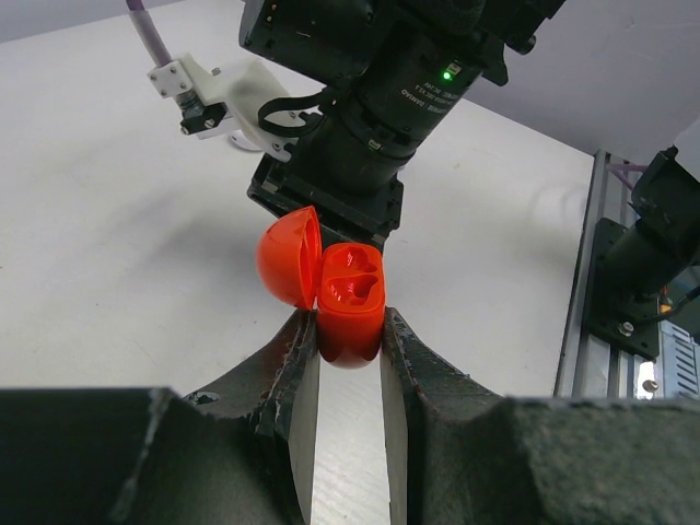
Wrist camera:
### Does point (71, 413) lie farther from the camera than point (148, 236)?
no

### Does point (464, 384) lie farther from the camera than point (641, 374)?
no

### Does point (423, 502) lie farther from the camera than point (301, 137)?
no

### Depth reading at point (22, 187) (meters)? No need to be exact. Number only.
0.36

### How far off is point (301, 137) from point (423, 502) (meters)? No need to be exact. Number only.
0.22

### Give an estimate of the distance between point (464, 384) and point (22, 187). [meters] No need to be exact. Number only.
0.42

